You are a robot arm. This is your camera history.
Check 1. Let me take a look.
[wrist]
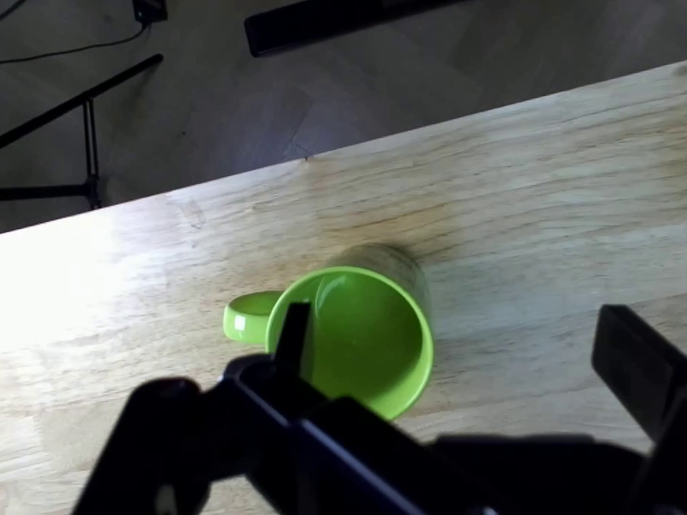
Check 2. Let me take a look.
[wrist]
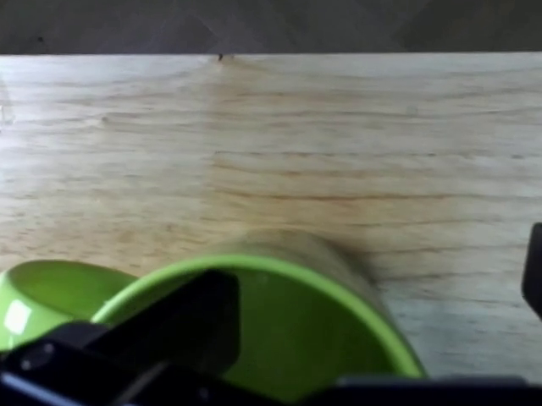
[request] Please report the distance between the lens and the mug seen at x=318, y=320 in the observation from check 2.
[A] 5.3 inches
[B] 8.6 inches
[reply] B
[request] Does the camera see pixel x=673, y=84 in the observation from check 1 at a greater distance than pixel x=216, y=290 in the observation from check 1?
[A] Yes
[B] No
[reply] B
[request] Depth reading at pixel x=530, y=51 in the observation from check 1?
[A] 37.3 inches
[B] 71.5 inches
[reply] A
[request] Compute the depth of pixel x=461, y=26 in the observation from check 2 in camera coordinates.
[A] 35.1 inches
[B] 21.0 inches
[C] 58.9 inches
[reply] A
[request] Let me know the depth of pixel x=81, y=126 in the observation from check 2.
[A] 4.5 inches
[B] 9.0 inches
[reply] B
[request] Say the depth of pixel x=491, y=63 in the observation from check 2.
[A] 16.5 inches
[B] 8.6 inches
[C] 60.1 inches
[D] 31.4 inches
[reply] B
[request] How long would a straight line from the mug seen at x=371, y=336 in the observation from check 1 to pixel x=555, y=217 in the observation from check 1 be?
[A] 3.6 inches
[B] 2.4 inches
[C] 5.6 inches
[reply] C
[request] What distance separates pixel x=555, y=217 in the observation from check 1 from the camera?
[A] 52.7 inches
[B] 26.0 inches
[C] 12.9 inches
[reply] C
